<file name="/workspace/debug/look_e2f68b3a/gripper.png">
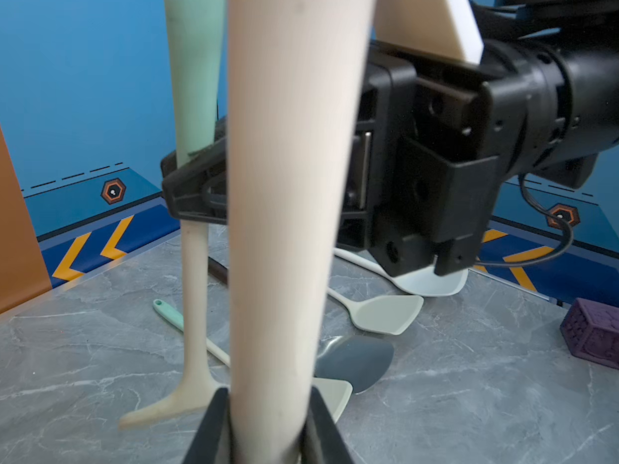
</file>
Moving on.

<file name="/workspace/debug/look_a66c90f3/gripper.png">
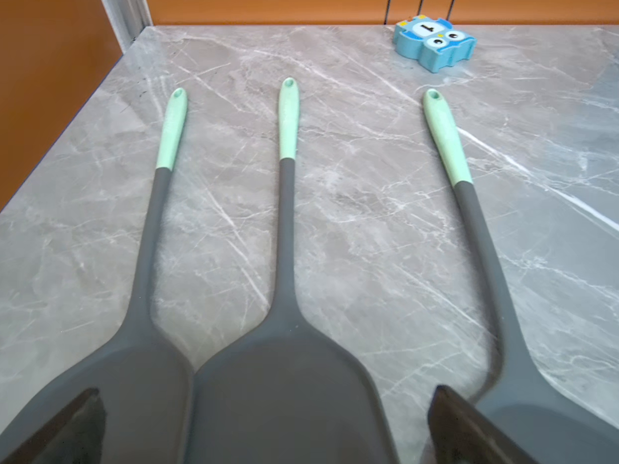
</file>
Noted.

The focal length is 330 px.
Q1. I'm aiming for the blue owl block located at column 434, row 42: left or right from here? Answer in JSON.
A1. {"estimate": "right"}

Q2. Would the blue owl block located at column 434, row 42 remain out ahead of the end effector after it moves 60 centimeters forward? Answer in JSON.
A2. {"estimate": false}

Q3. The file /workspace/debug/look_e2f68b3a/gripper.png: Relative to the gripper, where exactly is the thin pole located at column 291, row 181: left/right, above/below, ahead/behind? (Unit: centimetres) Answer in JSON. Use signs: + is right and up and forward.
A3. {"right_cm": 0.3, "up_cm": 7.0, "forward_cm": -1.6}

